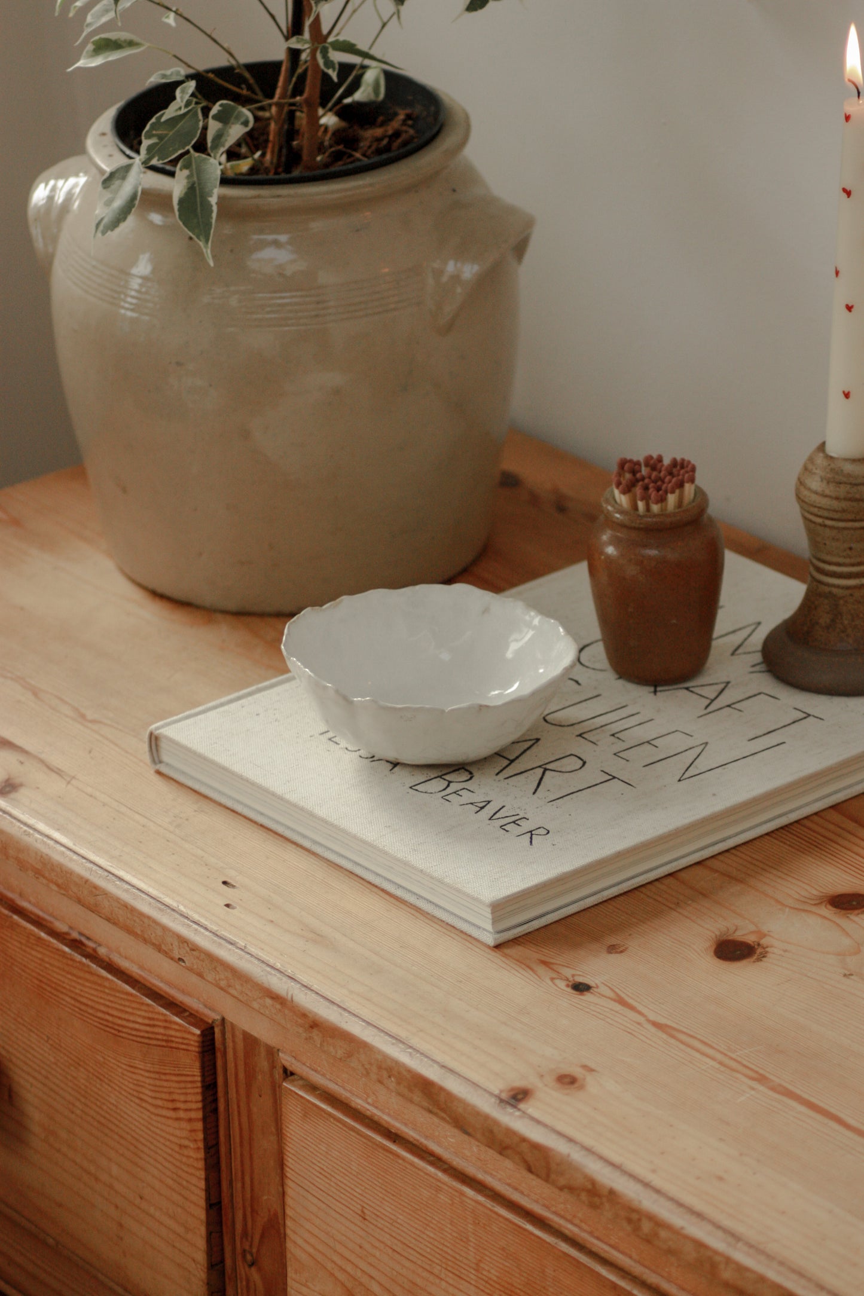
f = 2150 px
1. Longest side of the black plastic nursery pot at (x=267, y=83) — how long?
Around 18.2 centimeters.
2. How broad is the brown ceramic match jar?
Around 6.2 centimeters.
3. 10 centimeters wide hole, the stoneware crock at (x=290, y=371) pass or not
No.
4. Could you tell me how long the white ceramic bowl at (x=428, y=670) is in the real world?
Around 13.7 centimeters.
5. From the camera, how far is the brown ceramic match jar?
Around 104.5 centimeters.
